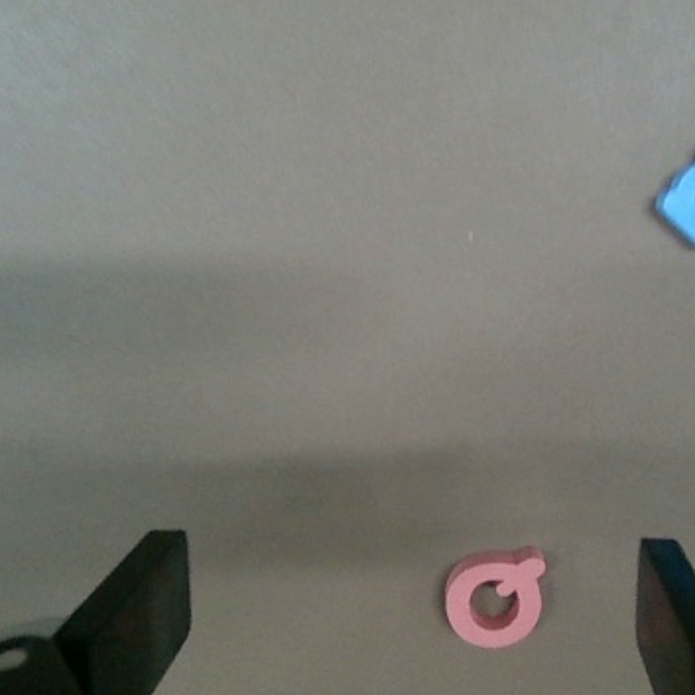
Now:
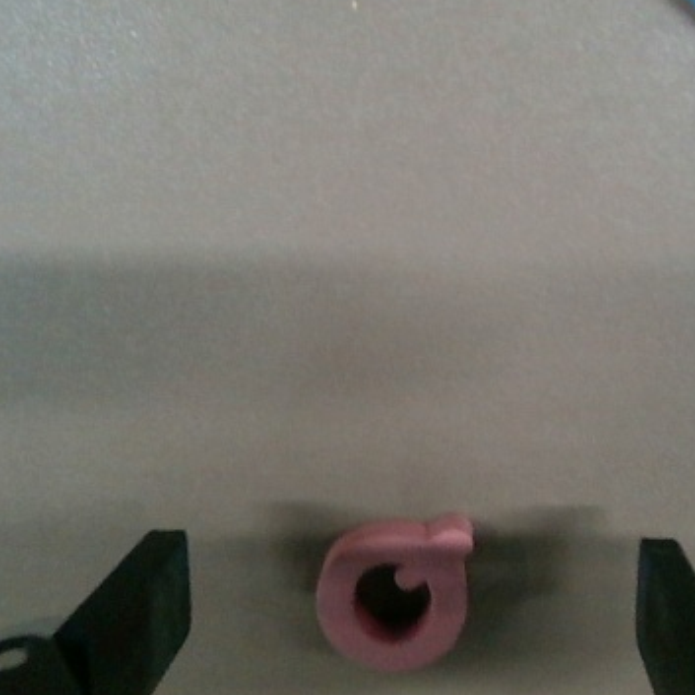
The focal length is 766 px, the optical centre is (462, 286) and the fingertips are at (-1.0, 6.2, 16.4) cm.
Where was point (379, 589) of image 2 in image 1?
[486, 596]
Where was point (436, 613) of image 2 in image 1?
[521, 611]
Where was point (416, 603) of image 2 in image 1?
[508, 604]
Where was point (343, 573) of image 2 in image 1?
[463, 585]
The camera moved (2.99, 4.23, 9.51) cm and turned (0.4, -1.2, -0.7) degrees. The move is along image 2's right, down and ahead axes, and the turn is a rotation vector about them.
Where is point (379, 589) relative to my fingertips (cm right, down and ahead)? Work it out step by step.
Match in image 1: (486, 596)
Lens distortion: small
Corrected for the turn = (486, 596) rotated by (-0.4, 1.2, 0.7) degrees = (498, 603)
Disparity in x = 498 - 379 = 119 px
Pixels from centre = 498 - 462 = 36 px
Depth = (focal length · move right - pixels from centre · move ahead) / disparity = (766 · 2.99 - 36 · 9.51) / 119 = (2290.34 - 342.36) / 119 = 1947.98 / 119 = 16.4 cm
Right of the camera = (x - centre x) · depth / focal length = (379 - 462) · 16.4 / 766 = -1.8 cm
Down from the camera = (y - centre y) · depth / focal length = (589 - 286) · 16.4 / 766 = 6.5 cm
From the fingertips = (right, down, depth) - fingertips = (-1.8, 6.5, 16.4) - (-1.0, 6.2, 16.4) = (-0.8, 0.3, 0.0) cm
Between the fingers? yes
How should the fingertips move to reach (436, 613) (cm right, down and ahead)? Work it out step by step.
Match in image 1: (521, 611)
Lens distortion: small
Corrected for the turn = (521, 611) rotated by (-0.4, 1.2, 0.7) degrees = (533, 619)
Disparity in x = 533 - 436 = 97 px
Pixels from centre = 533 - 462 = 71 px
Depth = (focal length · move right - pixels from centre · move ahead) / disparity = (766 · 2.99 - 71 · 9.51) / 97 = (2290.34 - 675.21) / 97 = 1615.13 / 97 = 16.7 cm
Right of the camera = (x - centre x) · depth / focal length = (436 - 462) · 16.7 / 766 = -0.6 cm
Down from the camera = (y - centre y) · depth / focal length = (613 - 286) · 16.7 / 766 = 7.1 cm
From the fingertips = (right, down, depth) - fingertips = (-0.6, 7.1, 16.7) - (-1.0, 6.2, 16.4) = (0.4, 0.9, 0.3) cm
Between the fingers? yes
